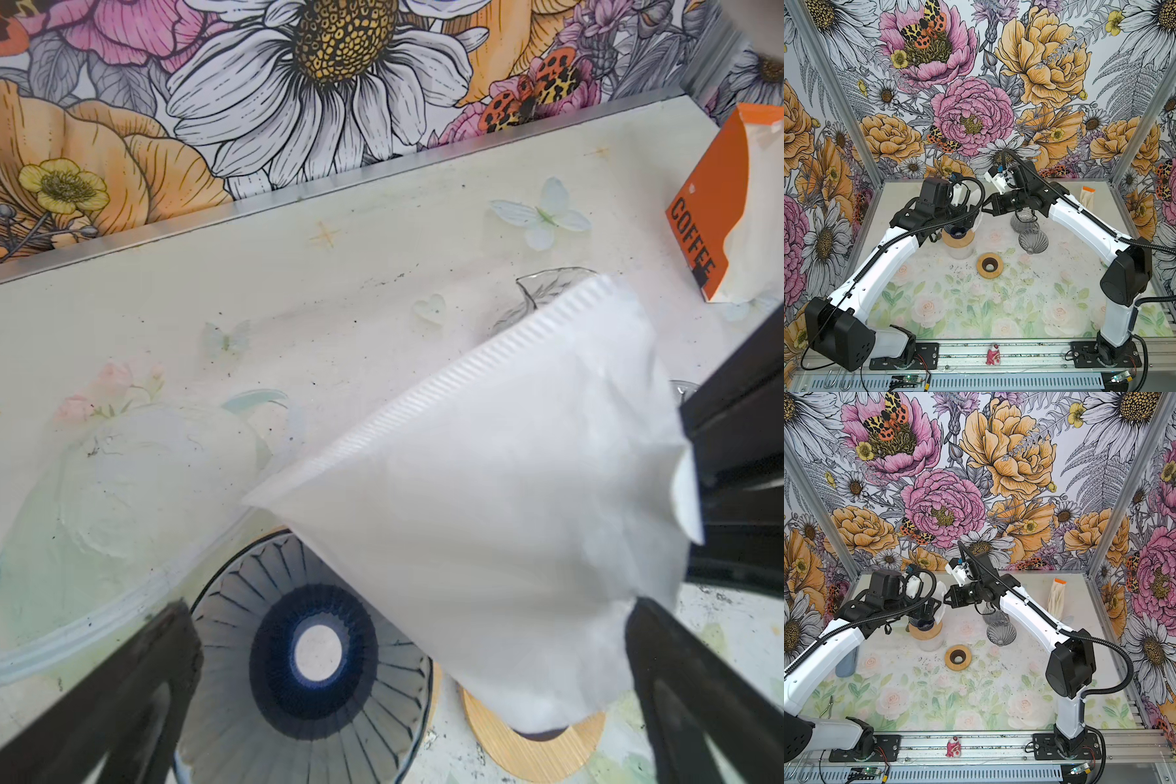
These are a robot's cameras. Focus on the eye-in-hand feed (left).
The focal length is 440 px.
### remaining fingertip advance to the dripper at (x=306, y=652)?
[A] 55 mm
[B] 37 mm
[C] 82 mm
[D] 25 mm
[C]

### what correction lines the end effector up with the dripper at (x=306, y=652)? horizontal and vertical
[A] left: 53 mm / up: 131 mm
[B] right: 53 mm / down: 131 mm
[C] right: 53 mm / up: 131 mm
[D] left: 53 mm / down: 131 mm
[D]

